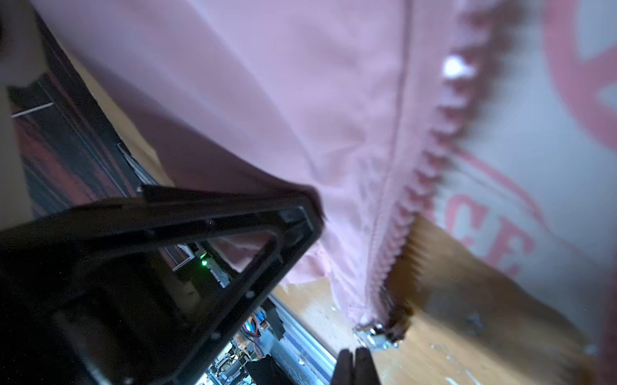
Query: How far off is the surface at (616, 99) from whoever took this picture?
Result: 2.9 centimetres
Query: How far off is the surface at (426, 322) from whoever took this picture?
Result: 9.0 centimetres
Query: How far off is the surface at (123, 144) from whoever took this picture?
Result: 51.3 centimetres
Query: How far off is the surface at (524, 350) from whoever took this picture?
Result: 6.2 centimetres
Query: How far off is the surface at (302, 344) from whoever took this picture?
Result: 26.9 centimetres
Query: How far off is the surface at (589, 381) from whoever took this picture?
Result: 5.1 centimetres
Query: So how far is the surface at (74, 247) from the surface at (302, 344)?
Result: 23.0 centimetres
